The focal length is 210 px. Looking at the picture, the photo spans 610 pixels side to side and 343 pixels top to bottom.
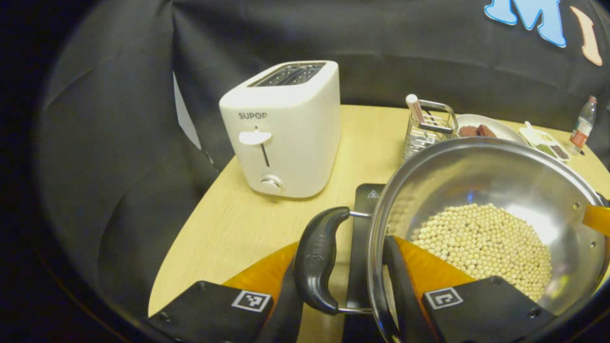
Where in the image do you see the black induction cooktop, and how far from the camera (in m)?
(368, 200), 0.236 m

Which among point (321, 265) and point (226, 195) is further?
point (226, 195)

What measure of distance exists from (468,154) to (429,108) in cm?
38.3

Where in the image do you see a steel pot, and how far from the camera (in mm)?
(514, 174), 154 mm

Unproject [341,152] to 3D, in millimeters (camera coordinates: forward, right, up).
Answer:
(394, 70, 42)

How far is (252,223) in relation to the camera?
29.0cm

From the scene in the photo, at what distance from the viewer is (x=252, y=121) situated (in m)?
0.219

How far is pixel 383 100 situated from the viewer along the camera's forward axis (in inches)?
19.31

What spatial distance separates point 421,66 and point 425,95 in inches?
3.65

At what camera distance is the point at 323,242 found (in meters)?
0.116

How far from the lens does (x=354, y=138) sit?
0.421 m

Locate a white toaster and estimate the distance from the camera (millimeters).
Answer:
[282, 128], 219 millimeters

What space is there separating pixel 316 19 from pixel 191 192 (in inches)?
27.47

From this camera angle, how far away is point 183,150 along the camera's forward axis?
606 millimetres

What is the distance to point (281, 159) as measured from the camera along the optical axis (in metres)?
0.253

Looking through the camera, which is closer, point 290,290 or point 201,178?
point 290,290

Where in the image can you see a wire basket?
[429,124]

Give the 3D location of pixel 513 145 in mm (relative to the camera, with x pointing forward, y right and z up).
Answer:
(146, 232, 26)

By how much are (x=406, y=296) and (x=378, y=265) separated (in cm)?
3.8

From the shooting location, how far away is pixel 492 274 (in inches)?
4.50

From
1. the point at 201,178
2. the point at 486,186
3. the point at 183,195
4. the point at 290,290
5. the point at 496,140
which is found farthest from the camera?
the point at 201,178
